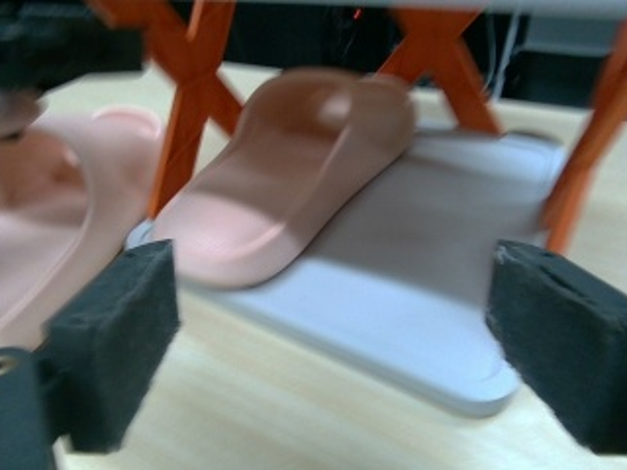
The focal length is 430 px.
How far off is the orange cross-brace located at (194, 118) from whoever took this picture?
Depth: 29.5 centimeters.
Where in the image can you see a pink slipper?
(292, 171)
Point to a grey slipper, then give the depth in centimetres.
I don't see any grey slipper in this image.
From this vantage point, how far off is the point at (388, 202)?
Somewhere near 30.2 centimeters.
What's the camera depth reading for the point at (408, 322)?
About 22.0 centimeters.
